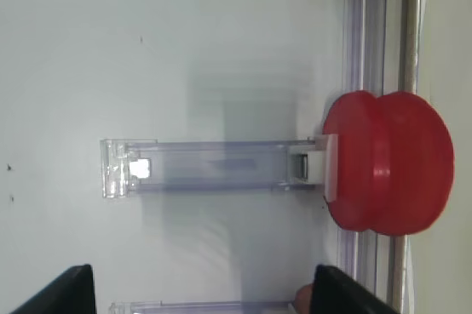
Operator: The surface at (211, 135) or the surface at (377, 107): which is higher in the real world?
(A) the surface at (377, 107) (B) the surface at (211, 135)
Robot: (A)
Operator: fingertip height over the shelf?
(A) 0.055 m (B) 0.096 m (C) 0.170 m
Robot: (C)
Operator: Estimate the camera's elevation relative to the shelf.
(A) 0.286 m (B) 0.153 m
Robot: (A)
